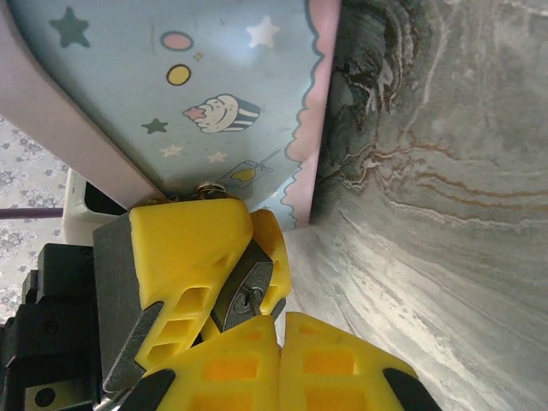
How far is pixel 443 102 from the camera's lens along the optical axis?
87 millimetres

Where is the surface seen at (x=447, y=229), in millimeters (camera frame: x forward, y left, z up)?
(92, -48, -6)

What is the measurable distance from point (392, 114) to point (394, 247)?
0.152 feet

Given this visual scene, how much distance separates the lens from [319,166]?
7.04 inches

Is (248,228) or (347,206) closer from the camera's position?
(248,228)

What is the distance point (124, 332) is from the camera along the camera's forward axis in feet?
0.328

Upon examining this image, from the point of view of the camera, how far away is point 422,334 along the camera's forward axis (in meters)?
0.110

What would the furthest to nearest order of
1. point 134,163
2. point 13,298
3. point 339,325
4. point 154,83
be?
1. point 13,298
2. point 339,325
3. point 134,163
4. point 154,83

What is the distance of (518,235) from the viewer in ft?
0.233

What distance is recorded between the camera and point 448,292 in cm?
9.5

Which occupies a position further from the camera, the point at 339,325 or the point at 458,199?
the point at 339,325

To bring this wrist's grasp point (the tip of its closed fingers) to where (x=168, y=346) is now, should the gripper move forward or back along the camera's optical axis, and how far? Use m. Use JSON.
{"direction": "forward", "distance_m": 0.018}

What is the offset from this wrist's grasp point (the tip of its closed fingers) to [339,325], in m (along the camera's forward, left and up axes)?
(0.089, -0.034, -0.030)

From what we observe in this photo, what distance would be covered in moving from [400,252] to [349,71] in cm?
7.3

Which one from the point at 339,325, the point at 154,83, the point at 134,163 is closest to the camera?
the point at 154,83

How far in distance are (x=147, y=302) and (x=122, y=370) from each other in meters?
0.028

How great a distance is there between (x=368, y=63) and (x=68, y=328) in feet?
0.488

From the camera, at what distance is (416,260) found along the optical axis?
0.352ft

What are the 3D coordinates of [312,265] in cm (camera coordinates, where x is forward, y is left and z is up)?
(21.5, -2.4, -3.8)

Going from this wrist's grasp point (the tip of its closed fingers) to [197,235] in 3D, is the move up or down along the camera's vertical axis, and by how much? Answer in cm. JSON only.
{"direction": "up", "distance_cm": 2.6}

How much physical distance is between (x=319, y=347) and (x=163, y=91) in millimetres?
71

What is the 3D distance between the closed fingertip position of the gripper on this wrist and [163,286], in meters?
0.035

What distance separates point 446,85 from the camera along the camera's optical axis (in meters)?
0.085

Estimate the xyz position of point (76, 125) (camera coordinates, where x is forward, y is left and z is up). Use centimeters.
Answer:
(8.4, 5.0, 2.0)

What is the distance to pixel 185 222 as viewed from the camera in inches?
4.17

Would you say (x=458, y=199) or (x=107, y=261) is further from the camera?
(x=107, y=261)

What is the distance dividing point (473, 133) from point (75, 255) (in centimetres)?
15.2
